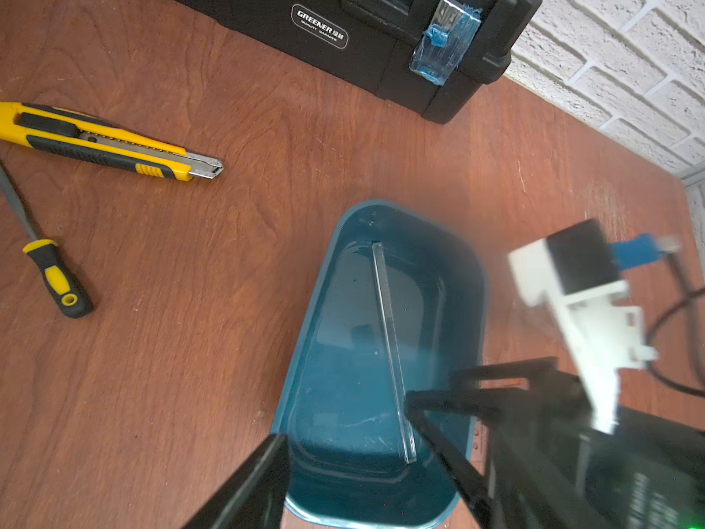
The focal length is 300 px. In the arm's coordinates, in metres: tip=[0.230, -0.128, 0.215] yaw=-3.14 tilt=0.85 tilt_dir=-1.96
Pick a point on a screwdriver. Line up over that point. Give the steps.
Screwdriver: pixel (68, 292)
Going straight down, the gripper lands at: (308, 390)
Gap right in the picture ~ -0.181 m
Gap up in the picture ~ 0.069 m
Picture right, in the arm's axes = (cos(yaw), sin(yaw)) = (cos(-3.14), sin(-3.14)) = (-1.000, -0.002)
Picture up, in the arm's axes = (-sin(yaw), cos(yaw)) = (0.002, -1.000)
Move = gap right * picture right + gap up * picture up = -0.181 * (-1.000, -0.002) + 0.069 * (0.002, -1.000) = (0.181, -0.069) m
New position = tip + move = (0.230, -0.128) + (0.181, -0.069) = (0.411, -0.197) m
Length of the move = sqrt(0.181**2 + (-0.069)**2) = 0.194 m
Lined up already (within 0.02 m)? 0.194 >= 0.02, so no
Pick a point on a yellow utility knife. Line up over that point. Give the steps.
Yellow utility knife: pixel (68, 133)
Going straight down, the gripper lands at: (308, 390)
Gap right in the picture ~ -0.208 m
Gap up in the picture ~ 0.188 m
Picture right, in the arm's axes = (cos(yaw), sin(yaw)) = (cos(-3.14), sin(-3.14)) = (-1.000, -0.002)
Picture up, in the arm's axes = (-sin(yaw), cos(yaw)) = (0.002, -1.000)
Move = gap right * picture right + gap up * picture up = -0.208 * (-1.000, -0.002) + 0.188 * (0.002, -1.000) = (0.208, -0.188) m
New position = tip + move = (0.230, -0.128) + (0.208, -0.188) = (0.438, -0.316) m
Length of the move = sqrt(0.208**2 + (-0.188)**2) = 0.280 m
Lined up already (within 0.02 m)? 0.280 >= 0.02, so no
